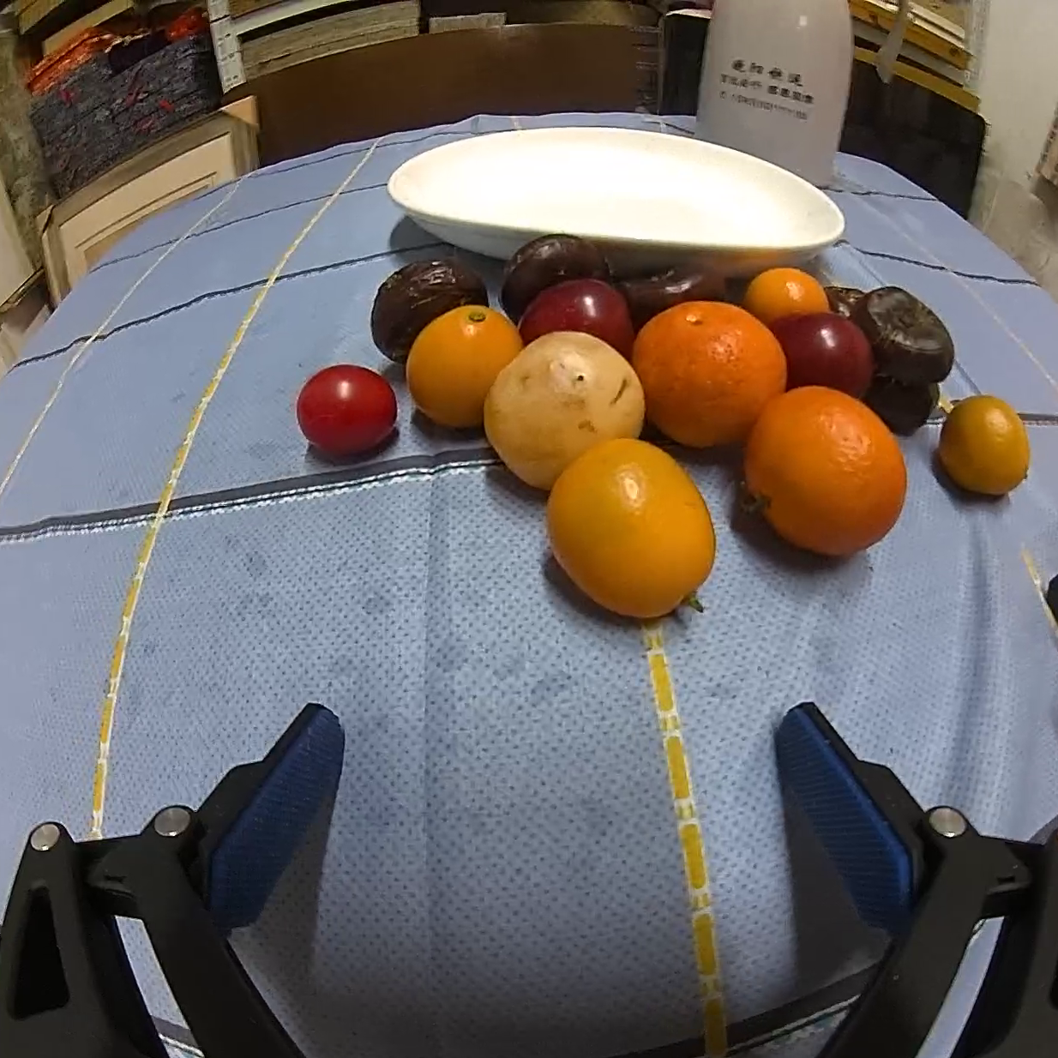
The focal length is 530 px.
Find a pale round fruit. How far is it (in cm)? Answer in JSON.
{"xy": [564, 407], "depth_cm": 12.3}
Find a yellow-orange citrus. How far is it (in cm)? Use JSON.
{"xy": [631, 528], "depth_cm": 10.7}
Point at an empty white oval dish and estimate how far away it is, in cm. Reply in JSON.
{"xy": [615, 194], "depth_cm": 28.1}
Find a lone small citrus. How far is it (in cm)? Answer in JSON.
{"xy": [984, 444], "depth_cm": 13.4}
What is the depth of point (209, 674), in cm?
11.8
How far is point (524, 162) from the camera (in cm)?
29.5
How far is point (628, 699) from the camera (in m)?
0.12
